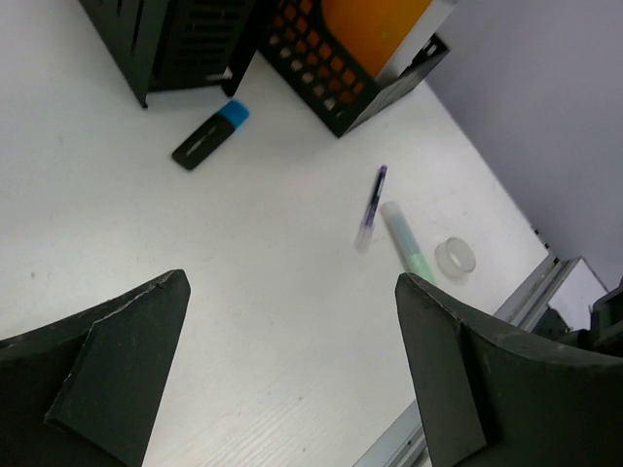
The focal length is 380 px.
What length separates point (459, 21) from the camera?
0.69 metres

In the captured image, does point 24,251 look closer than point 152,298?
No

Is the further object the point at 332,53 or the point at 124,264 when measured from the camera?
the point at 332,53

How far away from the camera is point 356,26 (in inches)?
17.40

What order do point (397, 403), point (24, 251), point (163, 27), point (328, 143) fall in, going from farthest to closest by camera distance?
1. point (328, 143)
2. point (397, 403)
3. point (163, 27)
4. point (24, 251)

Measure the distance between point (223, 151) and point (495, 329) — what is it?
34.7cm

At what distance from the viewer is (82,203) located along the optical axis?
11.73 inches

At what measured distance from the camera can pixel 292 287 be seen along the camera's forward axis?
1.181 ft

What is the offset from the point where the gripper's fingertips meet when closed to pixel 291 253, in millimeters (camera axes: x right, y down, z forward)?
(-7, -1, 228)

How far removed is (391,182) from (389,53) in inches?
6.20

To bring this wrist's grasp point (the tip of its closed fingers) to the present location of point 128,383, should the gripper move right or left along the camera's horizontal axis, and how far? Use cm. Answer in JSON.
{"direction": "left", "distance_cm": 4.2}

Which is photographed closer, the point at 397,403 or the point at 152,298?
the point at 152,298

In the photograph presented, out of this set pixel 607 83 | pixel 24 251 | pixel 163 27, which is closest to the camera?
pixel 24 251

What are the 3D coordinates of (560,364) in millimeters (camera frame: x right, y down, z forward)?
(39, 19, 57)

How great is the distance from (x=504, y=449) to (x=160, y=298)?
4.02 inches

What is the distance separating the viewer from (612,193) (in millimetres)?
619

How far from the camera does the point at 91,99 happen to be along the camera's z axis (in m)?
0.34

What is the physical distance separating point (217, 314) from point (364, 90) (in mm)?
299

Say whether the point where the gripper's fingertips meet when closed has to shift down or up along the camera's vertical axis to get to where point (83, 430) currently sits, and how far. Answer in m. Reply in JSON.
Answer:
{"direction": "down", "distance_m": 0.025}

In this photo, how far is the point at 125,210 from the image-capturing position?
0.31 metres

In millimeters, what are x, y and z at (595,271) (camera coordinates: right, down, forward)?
(519, 62, 674)

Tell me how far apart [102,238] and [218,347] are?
12.4 centimetres

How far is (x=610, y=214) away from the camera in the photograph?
0.63m

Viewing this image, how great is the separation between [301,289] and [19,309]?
217 millimetres

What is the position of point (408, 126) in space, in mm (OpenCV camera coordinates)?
(163, -172, 596)

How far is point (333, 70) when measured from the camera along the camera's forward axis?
1.474ft

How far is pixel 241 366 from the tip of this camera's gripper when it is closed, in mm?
182
